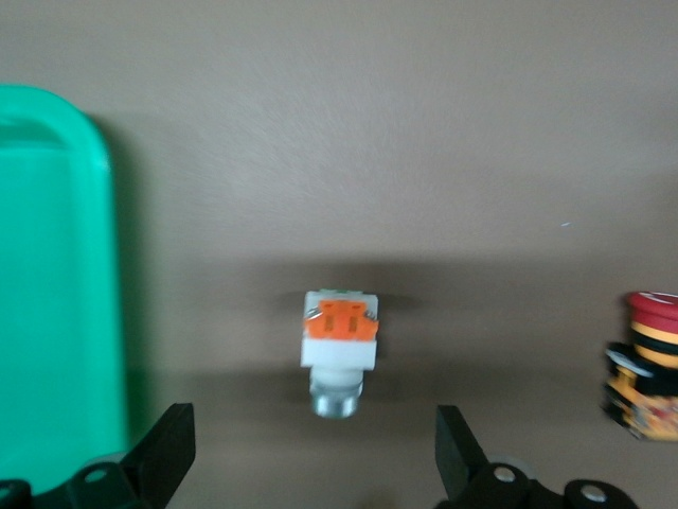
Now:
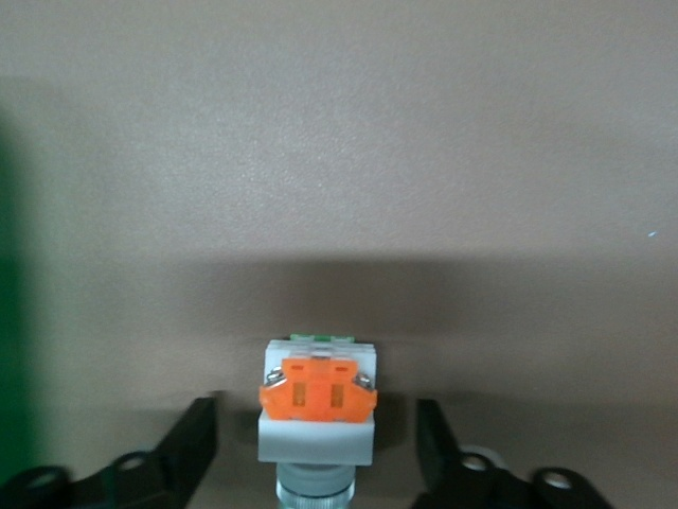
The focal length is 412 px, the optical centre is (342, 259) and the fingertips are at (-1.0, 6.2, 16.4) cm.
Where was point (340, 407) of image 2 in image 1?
[355, 331]
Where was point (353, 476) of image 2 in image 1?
[361, 380]
